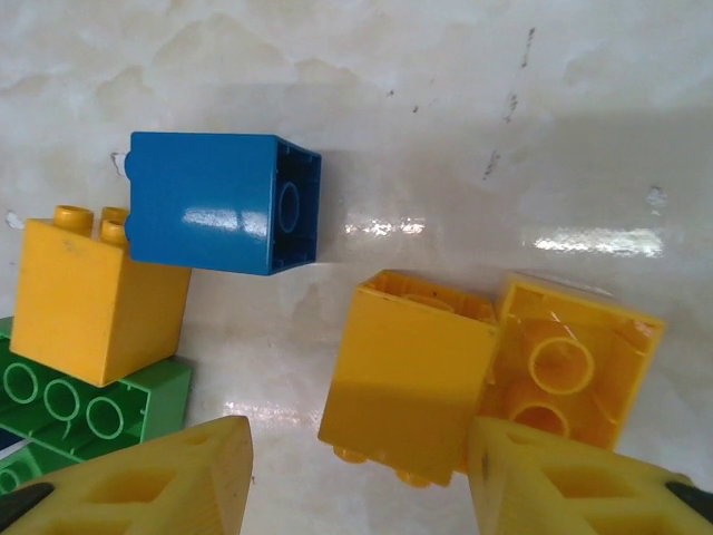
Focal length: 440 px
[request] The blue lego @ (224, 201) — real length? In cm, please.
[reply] My estimate is 4.8 cm.
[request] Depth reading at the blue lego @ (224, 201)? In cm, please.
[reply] About 10.0 cm from the camera.
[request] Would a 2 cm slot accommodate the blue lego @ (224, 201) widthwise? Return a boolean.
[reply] False
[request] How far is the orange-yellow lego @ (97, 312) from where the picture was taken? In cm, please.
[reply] I'd say 11.3 cm.
